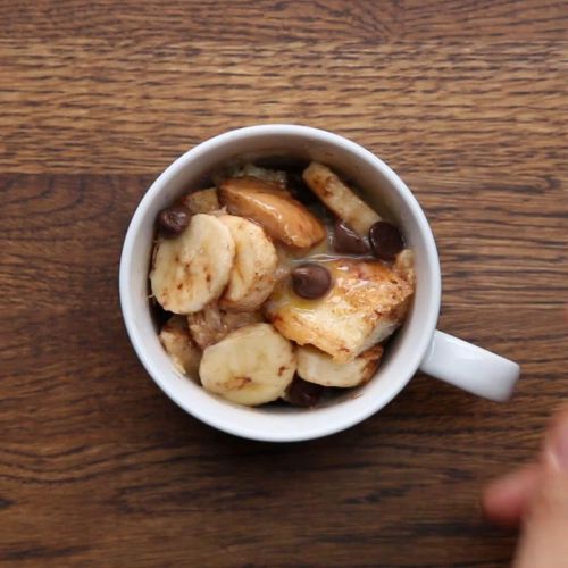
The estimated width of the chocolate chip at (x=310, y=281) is 1 cm.
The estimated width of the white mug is 9 cm.
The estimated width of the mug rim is 9 cm.
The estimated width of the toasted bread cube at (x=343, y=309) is 3 cm.
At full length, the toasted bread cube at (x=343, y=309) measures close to 4 cm.
